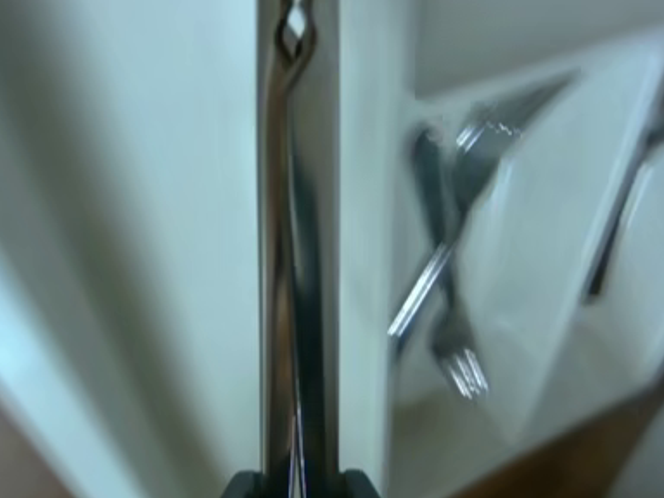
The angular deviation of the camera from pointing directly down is 46 degrees.
